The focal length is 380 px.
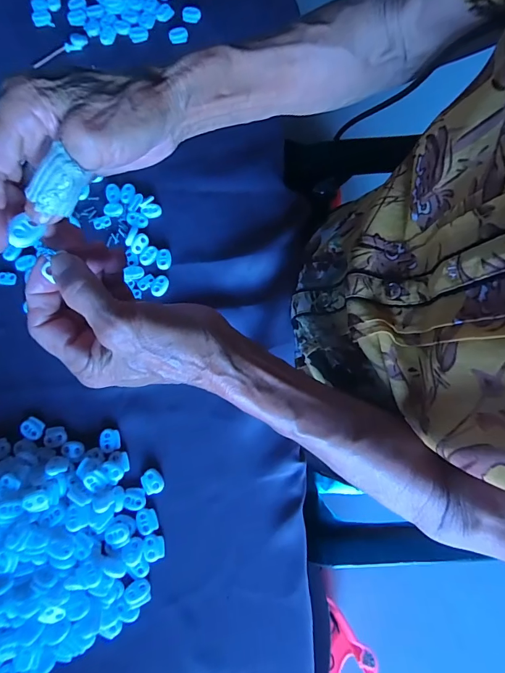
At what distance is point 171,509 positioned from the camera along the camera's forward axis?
354 millimetres

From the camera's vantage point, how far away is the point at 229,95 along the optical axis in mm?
242

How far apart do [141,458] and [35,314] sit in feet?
0.653

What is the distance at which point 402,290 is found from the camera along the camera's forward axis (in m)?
0.303

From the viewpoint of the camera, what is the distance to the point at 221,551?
1.145 feet

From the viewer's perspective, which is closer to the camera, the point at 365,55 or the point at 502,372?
the point at 502,372

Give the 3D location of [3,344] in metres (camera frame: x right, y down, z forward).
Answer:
(-0.252, 0.006, 0.388)

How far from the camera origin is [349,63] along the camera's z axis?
28.1cm

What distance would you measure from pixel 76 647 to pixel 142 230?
1.256 feet

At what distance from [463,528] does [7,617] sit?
14.21 inches

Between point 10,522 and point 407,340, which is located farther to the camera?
point 10,522

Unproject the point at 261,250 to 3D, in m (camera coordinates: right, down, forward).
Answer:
(0.010, -0.092, 0.396)

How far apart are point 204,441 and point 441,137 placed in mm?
310

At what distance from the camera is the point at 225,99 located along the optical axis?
24.1cm

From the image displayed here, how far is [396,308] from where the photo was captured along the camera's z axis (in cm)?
30.5

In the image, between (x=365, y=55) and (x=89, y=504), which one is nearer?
(x=365, y=55)

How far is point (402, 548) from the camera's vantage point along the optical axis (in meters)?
0.367

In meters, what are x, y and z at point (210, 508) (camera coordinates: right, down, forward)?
(-0.038, 0.157, 0.354)

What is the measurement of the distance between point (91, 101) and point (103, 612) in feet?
1.244

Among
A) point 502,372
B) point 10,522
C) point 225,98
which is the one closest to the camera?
point 502,372

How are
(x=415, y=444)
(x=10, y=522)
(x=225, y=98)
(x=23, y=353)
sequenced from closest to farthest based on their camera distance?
(x=225, y=98) < (x=415, y=444) < (x=10, y=522) < (x=23, y=353)

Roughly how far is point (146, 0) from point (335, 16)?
33.4 centimetres

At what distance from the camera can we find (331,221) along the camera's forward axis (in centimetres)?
40.9
